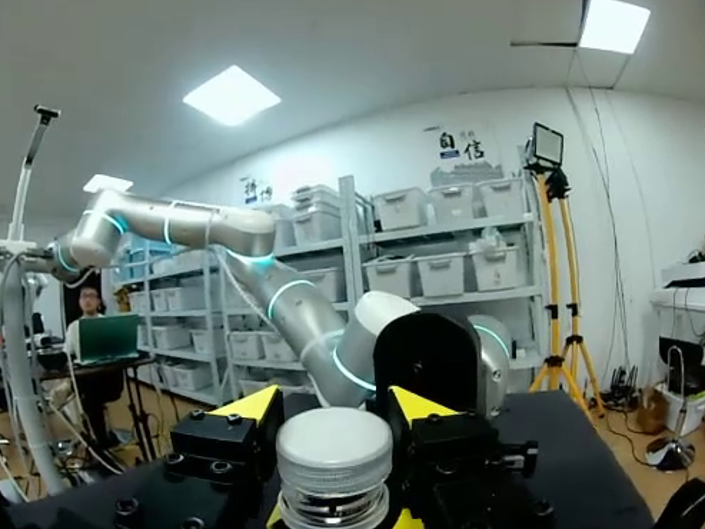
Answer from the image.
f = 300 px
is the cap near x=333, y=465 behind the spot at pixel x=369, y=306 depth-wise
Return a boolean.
false
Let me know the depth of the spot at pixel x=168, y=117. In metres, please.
2.102 m
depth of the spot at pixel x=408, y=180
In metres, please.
2.290 m
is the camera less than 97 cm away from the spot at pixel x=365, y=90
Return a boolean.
false
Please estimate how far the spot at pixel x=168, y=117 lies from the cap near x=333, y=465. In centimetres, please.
295.1 cm
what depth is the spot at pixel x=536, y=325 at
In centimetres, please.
169.7 cm
